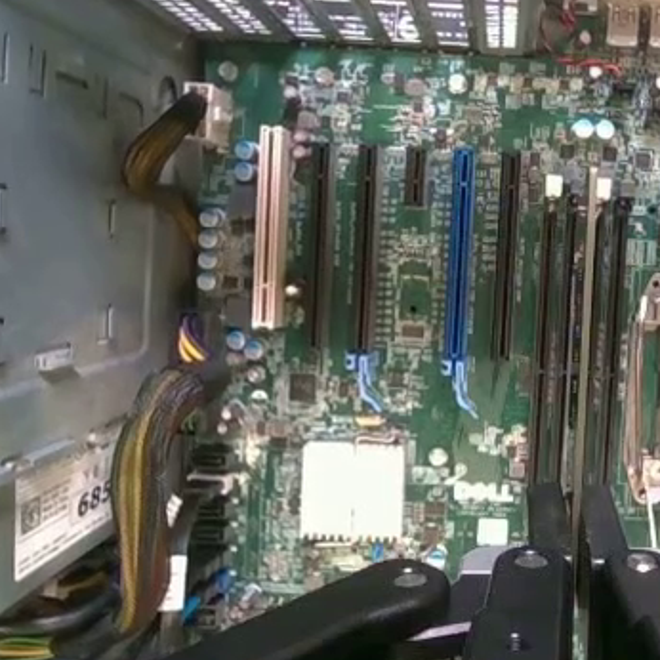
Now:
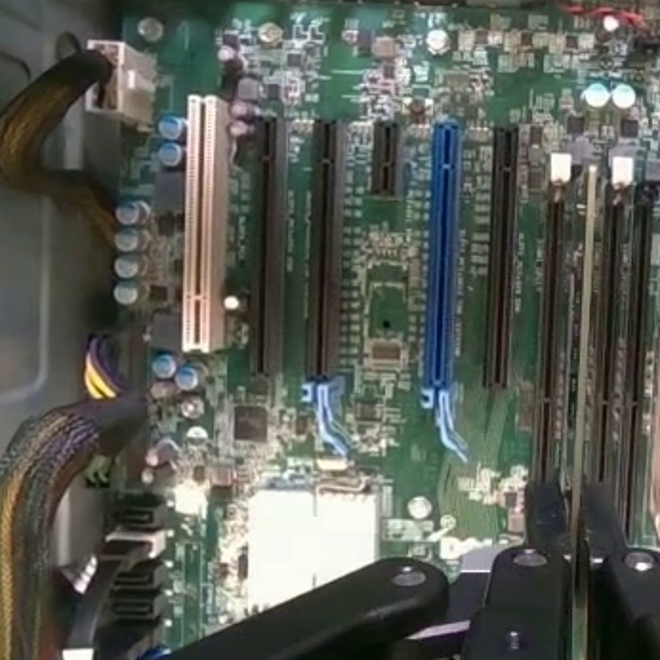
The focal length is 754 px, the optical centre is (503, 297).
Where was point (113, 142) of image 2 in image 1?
[196, 161]
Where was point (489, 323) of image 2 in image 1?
[496, 309]
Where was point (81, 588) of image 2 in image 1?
[171, 516]
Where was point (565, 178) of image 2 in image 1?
[558, 194]
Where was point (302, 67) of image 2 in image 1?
[348, 103]
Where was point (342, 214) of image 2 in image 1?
[379, 220]
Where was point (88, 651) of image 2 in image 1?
[184, 558]
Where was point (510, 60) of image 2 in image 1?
[514, 99]
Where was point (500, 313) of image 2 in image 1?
[505, 301]
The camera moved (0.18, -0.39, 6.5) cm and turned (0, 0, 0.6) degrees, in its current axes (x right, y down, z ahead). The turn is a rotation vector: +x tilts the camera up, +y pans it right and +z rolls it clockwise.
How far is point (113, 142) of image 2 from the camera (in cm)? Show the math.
Match in image 1: (196, 161)
Lens distortion: small
With the camera's turn undone = (196, 161) rotated by (0, 0, -0.6) degrees = (195, 164)
Shift in x = 195 - 113 = 82 px
Pixels from centre = 195 - 503 = -308 px
Depth = (focal length * move right - pixels from centre * move ahead) / shift = (754 * 0.18 - (-308) * 6.5) / 82 = (135.72 - (-2002)) / 82 = 2137.72 / 82 = 26.1 cm
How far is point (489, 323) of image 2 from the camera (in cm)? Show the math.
Match in image 1: (496, 309)
Lens distortion: small
With the camera's turn undone = (496, 309) rotated by (0, 0, -0.6) degrees = (496, 309)
Shift in y = 309 - 323 = -14 px
Pixels from centre = 309 - 297 = 12 px
Depth = (focal length * move down - pixels from centre * move ahead) / shift = (754 * (-0.39) - 12 * 6.5) / (-14) = (-294.06 - 78) / (-14) = -372.06 / (-14) = 26.6 cm
